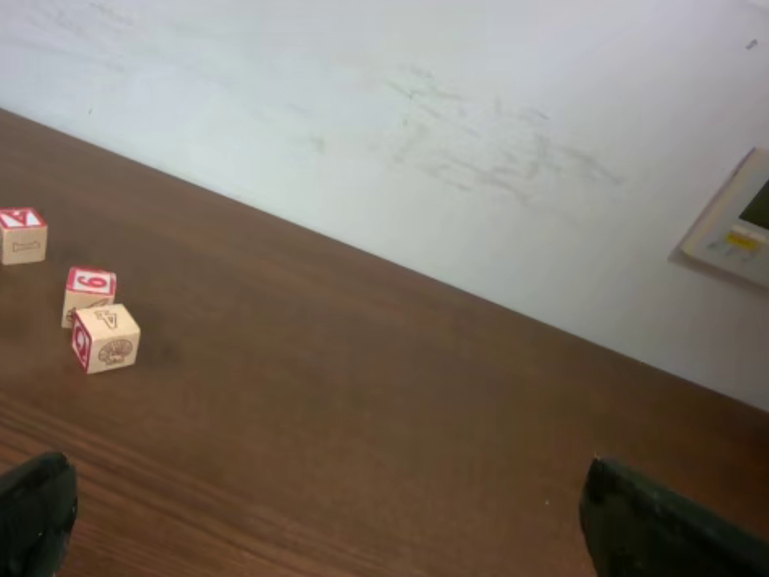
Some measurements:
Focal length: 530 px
Does moving the red-digit block at x=91, y=291 to the image centre require decreasing its x-coordinate?
A: no
B: yes
A
Which direction in the picture, right or left, would the red-digit block at x=91, y=291 travel if it were pushed directly away from the gripper?
A: right
B: left
B
